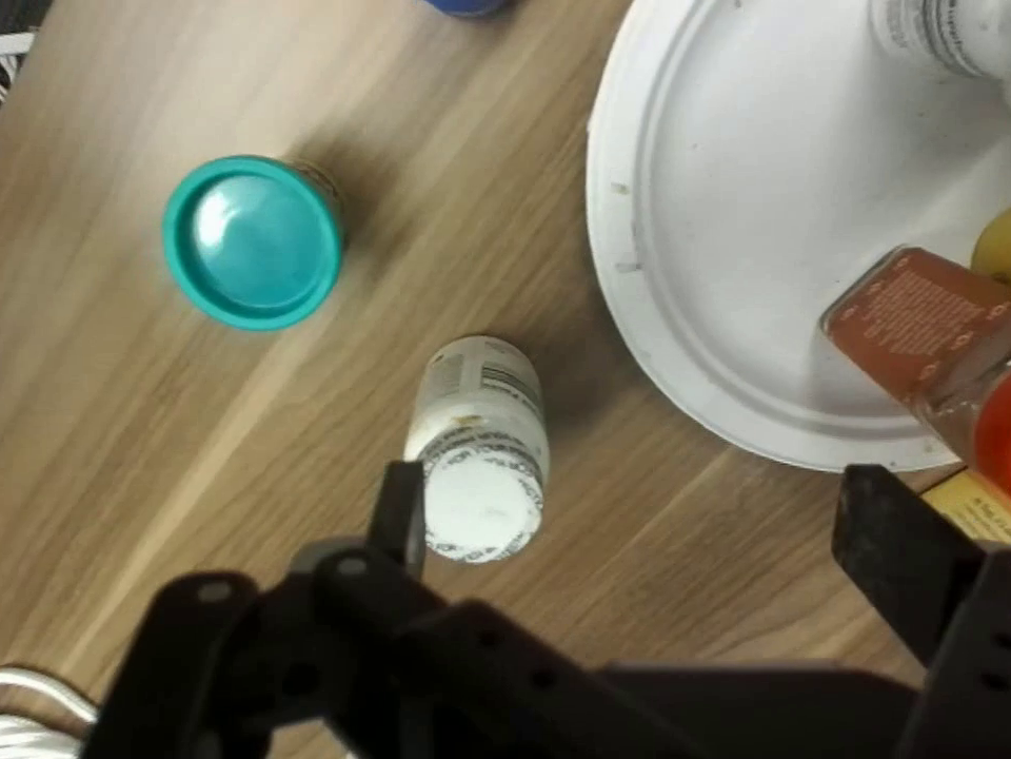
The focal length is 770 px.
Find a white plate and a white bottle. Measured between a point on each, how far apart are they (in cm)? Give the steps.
White plate: at (791, 154), depth ≈ 26.0 cm
White bottle: at (477, 441), depth ≈ 21.8 cm
Difference in the image plane ≈ 14.1 cm
Depth difference = 26.0 − 21.8 = 4.2 cm
Total distance = √(difference in the image plane² + depth difference²) = √(14.1² + 4.2²) = 14.7 cm
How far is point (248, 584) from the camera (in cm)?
11.1
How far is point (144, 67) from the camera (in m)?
0.255
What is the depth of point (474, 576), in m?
0.334
